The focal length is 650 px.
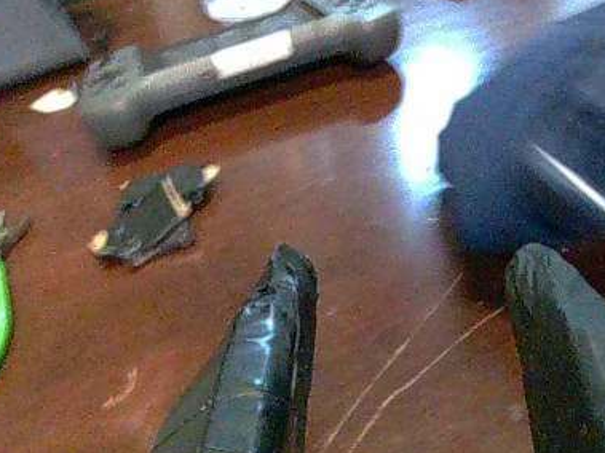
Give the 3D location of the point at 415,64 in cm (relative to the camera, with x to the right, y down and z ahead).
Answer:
(7.3, -10.3, 40.9)

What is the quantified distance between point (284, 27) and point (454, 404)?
0.860ft

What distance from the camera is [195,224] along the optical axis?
1.087ft

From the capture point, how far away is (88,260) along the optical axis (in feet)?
1.071

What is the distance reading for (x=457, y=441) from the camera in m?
0.218

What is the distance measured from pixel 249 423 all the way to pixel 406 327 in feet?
0.631

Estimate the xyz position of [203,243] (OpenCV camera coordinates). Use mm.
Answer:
(-47, 8, 319)

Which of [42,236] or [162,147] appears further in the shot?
[162,147]

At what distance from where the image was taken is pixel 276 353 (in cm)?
8.0

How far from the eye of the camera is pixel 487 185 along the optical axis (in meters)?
0.238

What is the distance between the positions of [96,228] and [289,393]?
28.9 cm

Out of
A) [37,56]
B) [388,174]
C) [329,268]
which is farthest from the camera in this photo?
[37,56]

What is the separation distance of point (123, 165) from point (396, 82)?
17.1 cm

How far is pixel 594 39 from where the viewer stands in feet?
0.755

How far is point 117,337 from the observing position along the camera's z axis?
28.4 centimetres

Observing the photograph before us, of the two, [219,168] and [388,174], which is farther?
[219,168]

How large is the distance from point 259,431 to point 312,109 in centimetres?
33.6

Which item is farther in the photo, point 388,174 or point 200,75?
point 200,75

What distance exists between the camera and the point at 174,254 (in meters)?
0.317

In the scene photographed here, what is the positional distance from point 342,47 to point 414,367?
227 mm

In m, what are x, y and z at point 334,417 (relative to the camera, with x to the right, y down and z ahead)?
(0.012, 0.068, 0.234)

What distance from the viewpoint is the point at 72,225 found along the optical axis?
35.3 centimetres

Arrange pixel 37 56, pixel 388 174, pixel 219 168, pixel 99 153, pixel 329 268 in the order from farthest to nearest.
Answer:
pixel 37 56 > pixel 99 153 > pixel 219 168 > pixel 388 174 > pixel 329 268
